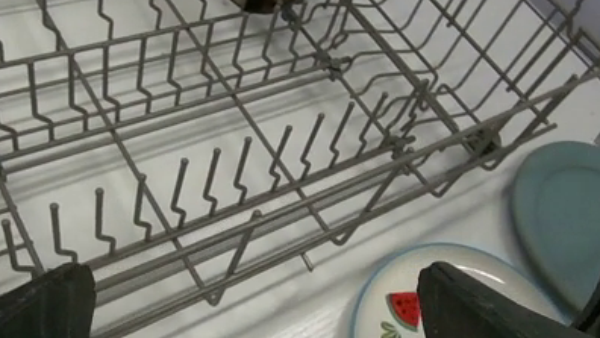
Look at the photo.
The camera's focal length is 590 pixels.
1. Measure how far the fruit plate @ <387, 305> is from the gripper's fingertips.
about 0.34 meters
